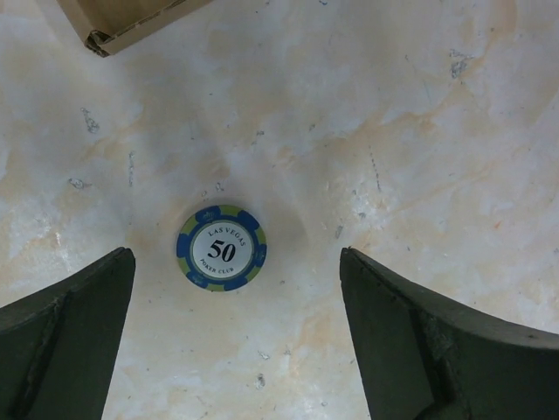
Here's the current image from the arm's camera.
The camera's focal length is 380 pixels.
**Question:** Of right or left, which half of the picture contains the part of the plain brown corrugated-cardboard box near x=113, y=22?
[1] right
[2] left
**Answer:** 2

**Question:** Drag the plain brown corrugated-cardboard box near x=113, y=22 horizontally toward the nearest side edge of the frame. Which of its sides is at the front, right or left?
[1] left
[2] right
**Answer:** 1

